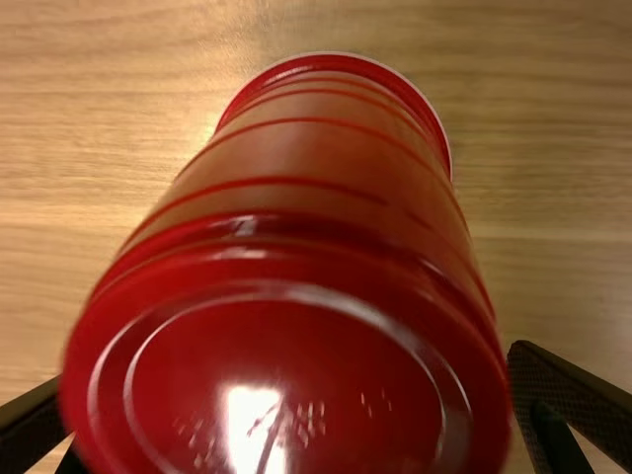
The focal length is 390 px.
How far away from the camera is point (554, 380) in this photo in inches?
2.65

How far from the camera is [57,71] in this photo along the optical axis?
0.139 metres

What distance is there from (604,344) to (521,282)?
0.055m

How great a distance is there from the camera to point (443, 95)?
0.133 metres

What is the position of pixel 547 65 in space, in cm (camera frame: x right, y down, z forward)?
(7.6, -5.6, 12.7)

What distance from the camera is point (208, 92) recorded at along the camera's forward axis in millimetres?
138

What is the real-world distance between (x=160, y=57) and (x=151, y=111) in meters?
0.019

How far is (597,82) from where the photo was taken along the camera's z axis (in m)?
0.128

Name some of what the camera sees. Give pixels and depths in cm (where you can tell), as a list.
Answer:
- red plastic cup (286, 394)
- light brown wooden table (88, 110): 14.4 cm

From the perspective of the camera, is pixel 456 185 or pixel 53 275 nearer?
pixel 456 185

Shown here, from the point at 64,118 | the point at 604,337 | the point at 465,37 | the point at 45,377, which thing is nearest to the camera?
the point at 465,37

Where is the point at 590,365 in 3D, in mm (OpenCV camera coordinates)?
(129, 62, 182)

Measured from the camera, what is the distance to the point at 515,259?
16.0 centimetres

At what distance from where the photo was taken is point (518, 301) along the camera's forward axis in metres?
0.169

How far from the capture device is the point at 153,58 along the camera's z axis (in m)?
0.134

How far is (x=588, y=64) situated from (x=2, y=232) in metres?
0.242

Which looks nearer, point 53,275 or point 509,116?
point 509,116
